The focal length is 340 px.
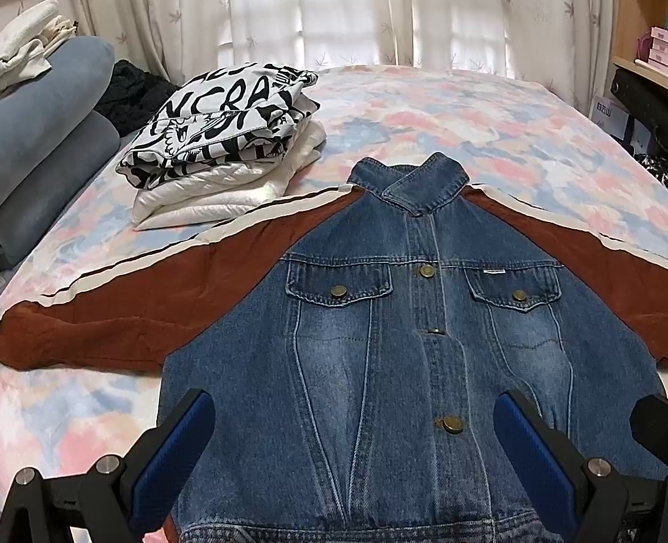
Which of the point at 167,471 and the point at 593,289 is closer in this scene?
the point at 167,471

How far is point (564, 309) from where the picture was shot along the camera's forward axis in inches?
12.17

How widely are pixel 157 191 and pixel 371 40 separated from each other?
3.742 feet

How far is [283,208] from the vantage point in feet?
1.57

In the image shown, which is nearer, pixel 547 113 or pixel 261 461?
pixel 261 461

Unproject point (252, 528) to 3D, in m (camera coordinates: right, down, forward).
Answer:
(-0.054, 0.161, 0.168)

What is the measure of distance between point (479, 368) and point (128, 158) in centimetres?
55.0

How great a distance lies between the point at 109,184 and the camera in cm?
70.0

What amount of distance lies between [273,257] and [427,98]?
2.365 feet

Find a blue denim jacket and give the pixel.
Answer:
(380, 364)

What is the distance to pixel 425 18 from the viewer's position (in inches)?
41.84

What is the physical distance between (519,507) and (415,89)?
1.05 meters

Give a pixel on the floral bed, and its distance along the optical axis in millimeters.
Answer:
(492, 125), 698 millimeters

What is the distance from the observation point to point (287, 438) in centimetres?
23.5

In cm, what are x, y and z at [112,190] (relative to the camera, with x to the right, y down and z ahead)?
(-52.4, -20.0, 67.2)

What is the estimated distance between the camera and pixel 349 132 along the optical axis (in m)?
0.70

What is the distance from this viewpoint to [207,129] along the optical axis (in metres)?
0.47

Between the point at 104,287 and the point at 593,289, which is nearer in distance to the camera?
the point at 593,289

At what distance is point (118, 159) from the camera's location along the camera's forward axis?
801 millimetres
